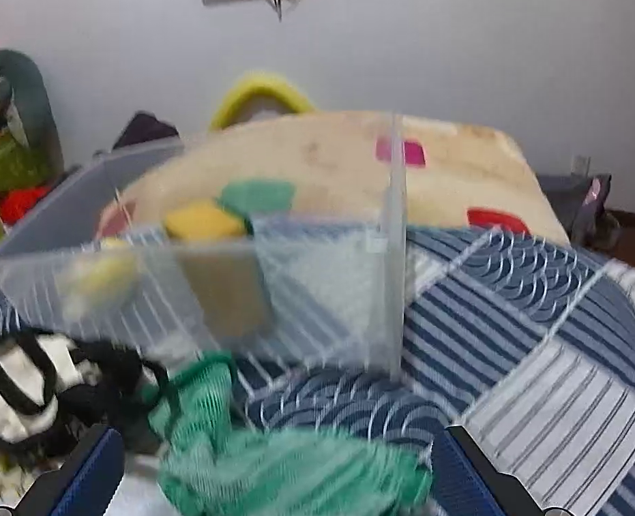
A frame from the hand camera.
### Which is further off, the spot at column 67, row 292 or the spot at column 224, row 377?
The spot at column 67, row 292.

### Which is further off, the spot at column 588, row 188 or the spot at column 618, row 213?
The spot at column 618, row 213.

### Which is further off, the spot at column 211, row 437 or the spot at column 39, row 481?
The spot at column 211, row 437.

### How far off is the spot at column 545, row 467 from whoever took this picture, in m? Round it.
0.14 metres.

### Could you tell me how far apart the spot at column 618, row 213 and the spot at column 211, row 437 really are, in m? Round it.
2.04 metres.

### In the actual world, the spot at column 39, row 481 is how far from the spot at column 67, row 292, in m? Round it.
0.16 metres.

